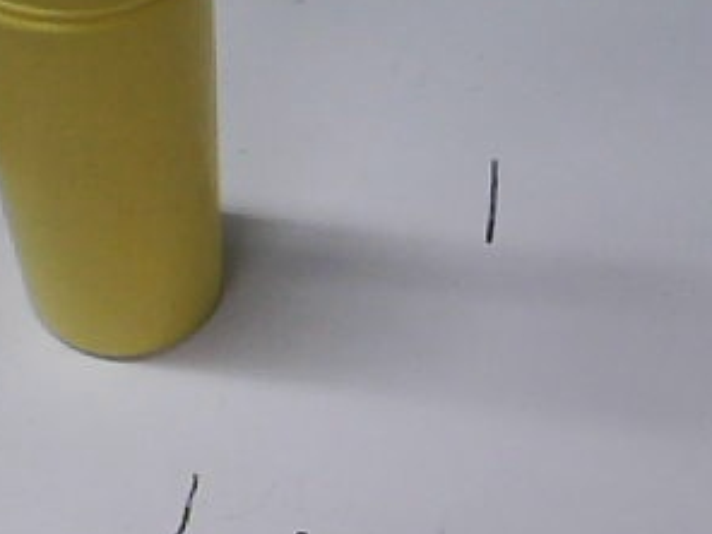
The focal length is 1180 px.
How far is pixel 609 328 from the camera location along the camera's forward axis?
15.58 inches

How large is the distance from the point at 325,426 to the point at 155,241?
0.08 meters

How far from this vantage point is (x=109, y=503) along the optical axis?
34.5 cm

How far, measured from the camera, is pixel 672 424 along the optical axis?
37.6cm

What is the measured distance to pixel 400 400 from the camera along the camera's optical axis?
37.3 cm

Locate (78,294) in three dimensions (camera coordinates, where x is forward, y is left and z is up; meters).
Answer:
(0.346, 0.081, -0.008)

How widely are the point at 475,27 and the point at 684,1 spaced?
0.09 metres

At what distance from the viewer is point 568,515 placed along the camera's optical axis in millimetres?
355

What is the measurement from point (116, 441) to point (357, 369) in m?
0.08

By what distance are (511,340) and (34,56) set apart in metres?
0.19

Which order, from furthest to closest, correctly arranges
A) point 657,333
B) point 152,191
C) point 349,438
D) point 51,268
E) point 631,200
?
point 631,200
point 657,333
point 349,438
point 51,268
point 152,191

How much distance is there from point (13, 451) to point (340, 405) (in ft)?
0.33

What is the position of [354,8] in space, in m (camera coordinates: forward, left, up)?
(0.476, 0.000, 0.102)

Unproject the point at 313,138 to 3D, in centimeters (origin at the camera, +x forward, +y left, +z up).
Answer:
(43.5, 1.5, 4.7)

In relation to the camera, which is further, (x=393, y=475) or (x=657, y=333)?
(x=657, y=333)

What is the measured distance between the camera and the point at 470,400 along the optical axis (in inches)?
14.78

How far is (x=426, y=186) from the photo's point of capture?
42.6 centimetres

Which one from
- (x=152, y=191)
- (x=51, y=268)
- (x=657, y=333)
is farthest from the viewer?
(x=657, y=333)

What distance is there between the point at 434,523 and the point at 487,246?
0.349 ft

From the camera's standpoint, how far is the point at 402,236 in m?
0.41

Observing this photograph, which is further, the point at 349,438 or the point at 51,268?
the point at 349,438

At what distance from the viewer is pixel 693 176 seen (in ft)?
1.44

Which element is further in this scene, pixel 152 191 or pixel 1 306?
pixel 1 306
